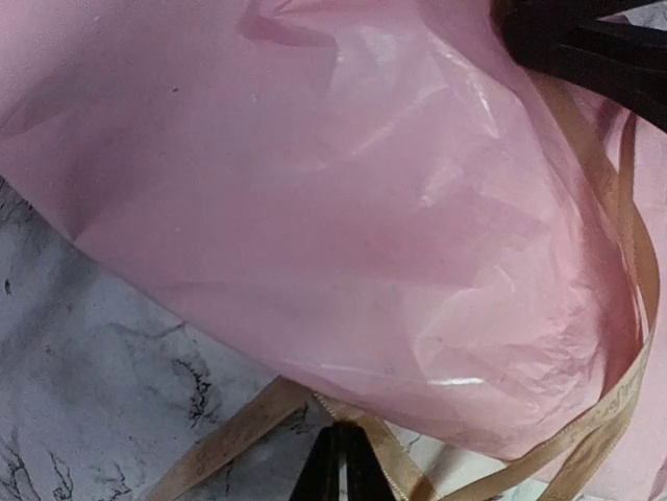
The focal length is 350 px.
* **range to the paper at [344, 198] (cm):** 8.5
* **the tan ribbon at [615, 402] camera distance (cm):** 9.4
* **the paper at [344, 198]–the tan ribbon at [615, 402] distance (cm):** 12.0
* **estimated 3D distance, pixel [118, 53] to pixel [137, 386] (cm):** 9.9
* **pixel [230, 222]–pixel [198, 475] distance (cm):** 7.9
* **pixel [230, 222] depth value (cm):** 8.2
